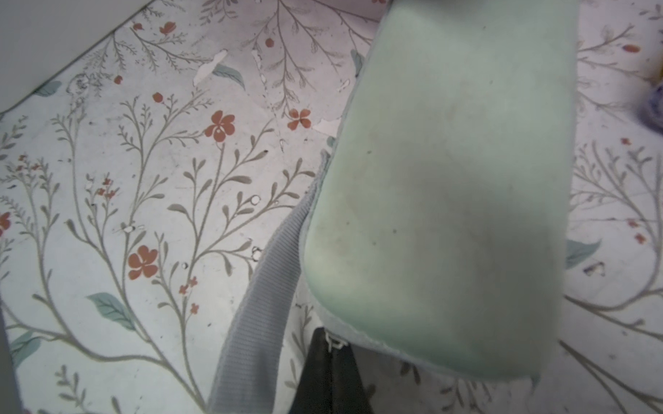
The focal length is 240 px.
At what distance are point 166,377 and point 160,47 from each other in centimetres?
19.1

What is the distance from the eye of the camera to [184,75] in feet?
0.517

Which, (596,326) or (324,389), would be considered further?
(596,326)

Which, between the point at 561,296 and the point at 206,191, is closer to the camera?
the point at 561,296

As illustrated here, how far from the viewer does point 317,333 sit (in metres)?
0.089

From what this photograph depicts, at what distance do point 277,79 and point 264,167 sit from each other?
58 millimetres

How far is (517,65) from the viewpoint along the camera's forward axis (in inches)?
4.37

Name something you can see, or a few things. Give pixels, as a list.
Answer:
- closed mint green sleeve (436, 199)
- grey ribbed strap (256, 323)

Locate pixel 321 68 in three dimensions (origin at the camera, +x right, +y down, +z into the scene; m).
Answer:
(-0.006, -0.080, 0.149)

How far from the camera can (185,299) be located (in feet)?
0.365

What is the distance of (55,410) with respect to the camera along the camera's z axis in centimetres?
10.1

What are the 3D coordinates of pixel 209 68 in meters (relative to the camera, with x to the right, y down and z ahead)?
(-0.080, -0.084, 0.157)

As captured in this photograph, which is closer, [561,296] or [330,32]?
[561,296]

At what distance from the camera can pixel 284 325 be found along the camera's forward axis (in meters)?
0.100

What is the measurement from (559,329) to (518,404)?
0.101ft

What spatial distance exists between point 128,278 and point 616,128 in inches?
9.81

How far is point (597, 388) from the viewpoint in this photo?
89mm

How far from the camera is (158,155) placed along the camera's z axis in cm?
13.9
